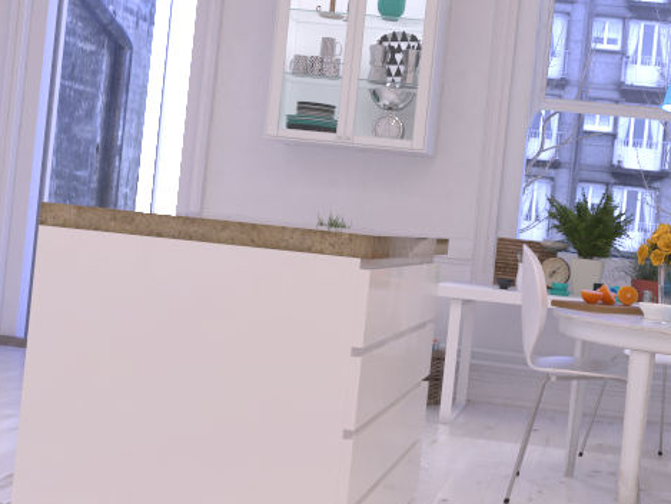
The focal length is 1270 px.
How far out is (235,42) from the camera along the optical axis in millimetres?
6868

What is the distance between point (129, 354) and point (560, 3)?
4710mm

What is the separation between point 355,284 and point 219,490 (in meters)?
0.47

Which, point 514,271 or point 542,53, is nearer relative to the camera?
point 514,271

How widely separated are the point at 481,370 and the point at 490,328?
221 mm

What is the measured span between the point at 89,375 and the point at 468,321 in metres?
3.95

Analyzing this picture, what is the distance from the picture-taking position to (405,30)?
627 cm

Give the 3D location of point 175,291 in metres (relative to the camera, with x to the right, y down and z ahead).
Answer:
(-0.30, 0.07, 2.46)

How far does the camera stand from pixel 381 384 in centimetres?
264

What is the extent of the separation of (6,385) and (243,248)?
355 cm

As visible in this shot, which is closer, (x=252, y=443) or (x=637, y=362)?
(x=252, y=443)

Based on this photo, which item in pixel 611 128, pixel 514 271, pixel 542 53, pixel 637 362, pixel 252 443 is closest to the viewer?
pixel 252 443

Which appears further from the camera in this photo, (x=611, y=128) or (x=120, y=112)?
(x=611, y=128)

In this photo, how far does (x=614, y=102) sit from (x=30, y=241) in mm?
3298

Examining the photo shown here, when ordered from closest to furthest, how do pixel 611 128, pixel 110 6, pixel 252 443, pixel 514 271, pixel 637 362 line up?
pixel 252 443 < pixel 637 362 < pixel 514 271 < pixel 110 6 < pixel 611 128

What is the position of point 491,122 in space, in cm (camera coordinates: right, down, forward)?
(81, -68, 658)

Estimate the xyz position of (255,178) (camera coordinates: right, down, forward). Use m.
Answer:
(-0.42, -0.39, 6.85)

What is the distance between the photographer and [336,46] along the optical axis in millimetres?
6348

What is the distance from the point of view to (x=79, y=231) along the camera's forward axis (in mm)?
2499

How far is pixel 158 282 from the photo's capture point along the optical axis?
8.09 ft

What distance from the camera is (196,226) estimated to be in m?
2.45

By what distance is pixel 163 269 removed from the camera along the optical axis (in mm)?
2465

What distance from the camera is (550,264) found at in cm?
608
